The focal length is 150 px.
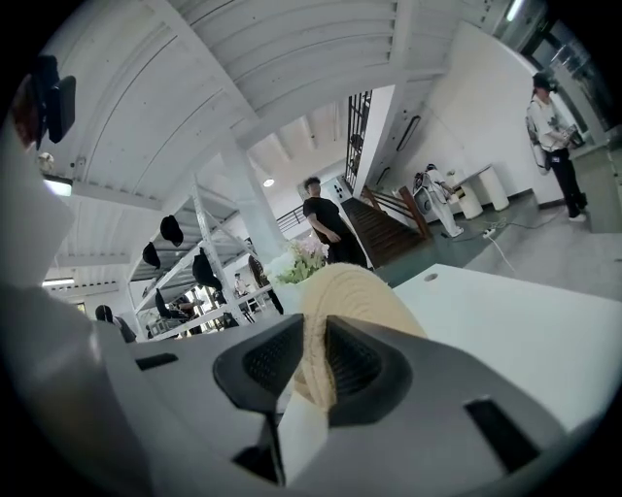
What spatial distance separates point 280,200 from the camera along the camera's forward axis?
20.537 ft

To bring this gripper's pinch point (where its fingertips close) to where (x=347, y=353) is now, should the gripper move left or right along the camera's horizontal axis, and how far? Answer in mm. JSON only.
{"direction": "right", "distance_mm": 28}

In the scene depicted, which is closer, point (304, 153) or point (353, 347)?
point (353, 347)

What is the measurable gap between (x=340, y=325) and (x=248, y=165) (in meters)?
1.745

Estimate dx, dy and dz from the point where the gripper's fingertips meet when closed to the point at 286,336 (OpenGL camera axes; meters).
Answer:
(-0.011, -0.005, 0.023)

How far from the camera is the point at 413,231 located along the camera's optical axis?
3110mm

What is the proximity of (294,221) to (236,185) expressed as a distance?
201.99 inches

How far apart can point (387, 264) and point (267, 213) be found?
259.1 centimetres

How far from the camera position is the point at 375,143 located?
8.495 feet

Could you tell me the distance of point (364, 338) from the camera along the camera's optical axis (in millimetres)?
72

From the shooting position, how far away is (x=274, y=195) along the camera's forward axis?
6146 mm

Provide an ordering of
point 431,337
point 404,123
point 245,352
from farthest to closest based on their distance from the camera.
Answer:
point 404,123
point 431,337
point 245,352

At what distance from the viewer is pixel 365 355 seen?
6.6 centimetres

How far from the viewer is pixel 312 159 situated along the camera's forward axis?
5.811 meters

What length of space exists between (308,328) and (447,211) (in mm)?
2773

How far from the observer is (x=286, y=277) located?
36.7cm

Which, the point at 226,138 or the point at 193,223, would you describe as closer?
the point at 193,223

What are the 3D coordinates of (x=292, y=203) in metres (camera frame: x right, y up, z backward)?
(-1.046, 1.897, -6.403)

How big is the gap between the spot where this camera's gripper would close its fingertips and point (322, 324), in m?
0.016

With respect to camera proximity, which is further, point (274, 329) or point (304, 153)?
point (304, 153)

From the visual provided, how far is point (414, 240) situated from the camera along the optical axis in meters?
2.893

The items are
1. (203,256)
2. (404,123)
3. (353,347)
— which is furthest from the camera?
(404,123)

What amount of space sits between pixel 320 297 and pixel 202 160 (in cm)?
218.9

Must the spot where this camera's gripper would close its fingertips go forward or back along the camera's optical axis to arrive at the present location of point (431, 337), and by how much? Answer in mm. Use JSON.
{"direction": "forward", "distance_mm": 136}

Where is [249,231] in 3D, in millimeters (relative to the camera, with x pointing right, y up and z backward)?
(-585, 124, -1232)

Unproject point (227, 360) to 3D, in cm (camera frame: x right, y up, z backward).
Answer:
(-3.8, -5.0, -4.8)

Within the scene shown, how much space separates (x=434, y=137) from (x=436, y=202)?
1670 mm
